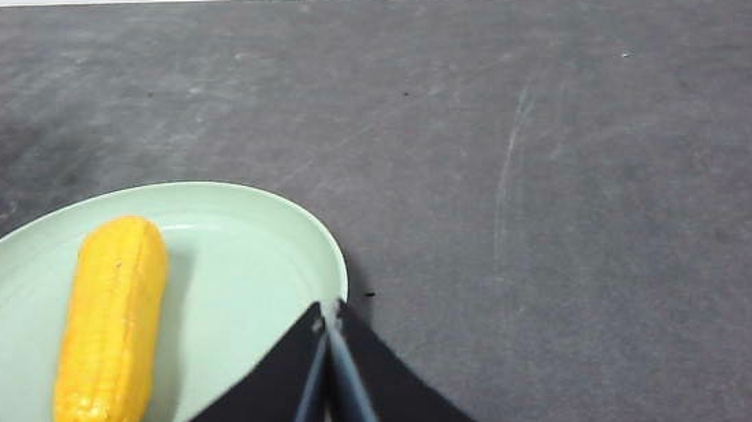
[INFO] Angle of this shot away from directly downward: 55 deg
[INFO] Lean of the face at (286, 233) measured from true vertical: 47 deg
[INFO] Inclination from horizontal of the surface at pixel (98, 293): 3 deg
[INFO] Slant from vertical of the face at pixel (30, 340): 88 deg
